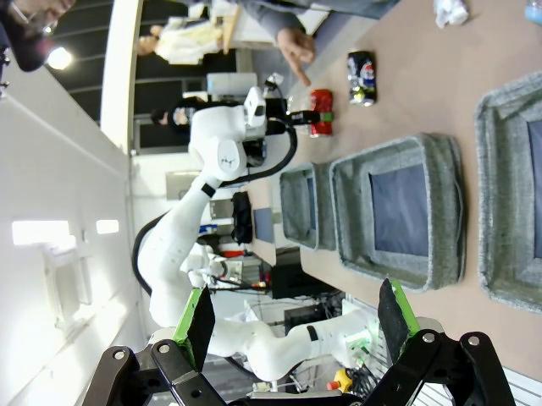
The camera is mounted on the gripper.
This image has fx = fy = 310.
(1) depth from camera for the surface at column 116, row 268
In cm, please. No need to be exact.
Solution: 418
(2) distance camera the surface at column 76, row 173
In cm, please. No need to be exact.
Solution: 305
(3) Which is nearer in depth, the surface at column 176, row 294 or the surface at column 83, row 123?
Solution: surface at column 176, row 294
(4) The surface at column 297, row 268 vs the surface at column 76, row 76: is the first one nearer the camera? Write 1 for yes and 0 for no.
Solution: 1
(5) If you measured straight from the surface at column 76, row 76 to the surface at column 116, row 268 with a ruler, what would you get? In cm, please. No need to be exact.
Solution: 394
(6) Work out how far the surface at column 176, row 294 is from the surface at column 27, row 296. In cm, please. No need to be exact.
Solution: 194
